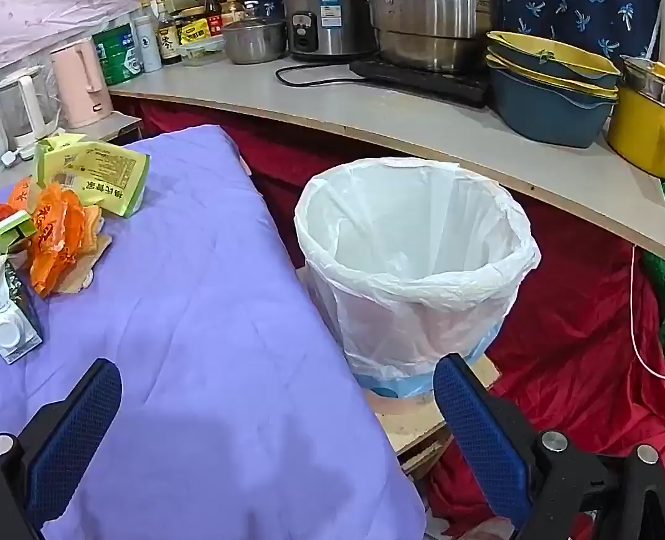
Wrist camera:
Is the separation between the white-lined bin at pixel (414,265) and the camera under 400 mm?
nope

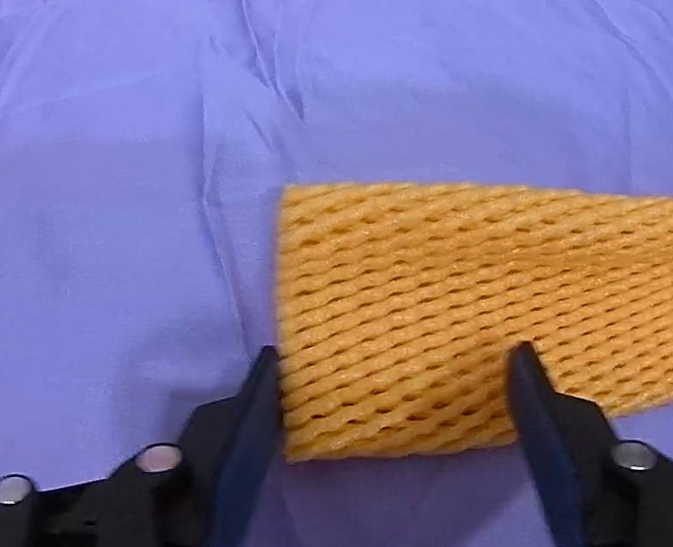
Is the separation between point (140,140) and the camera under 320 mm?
yep

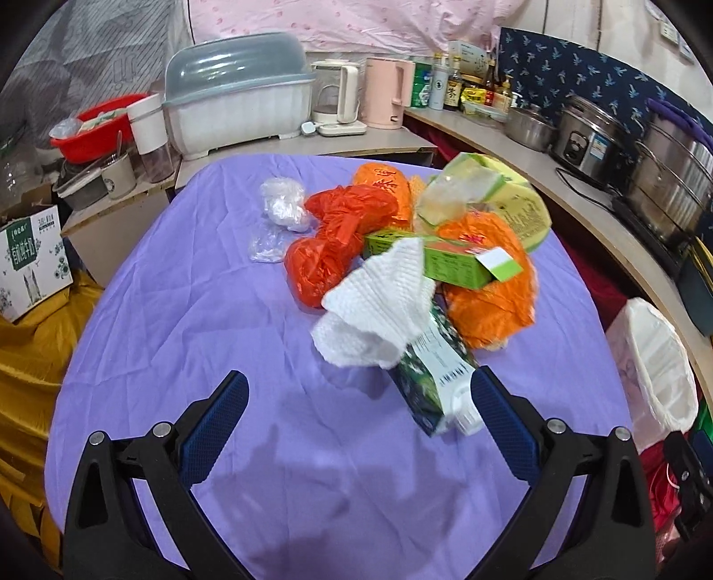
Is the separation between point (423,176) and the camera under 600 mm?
yep

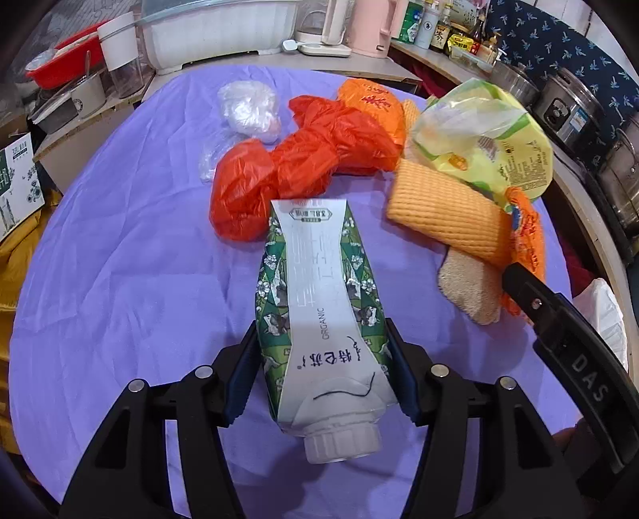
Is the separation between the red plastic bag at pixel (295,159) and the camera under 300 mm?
yep

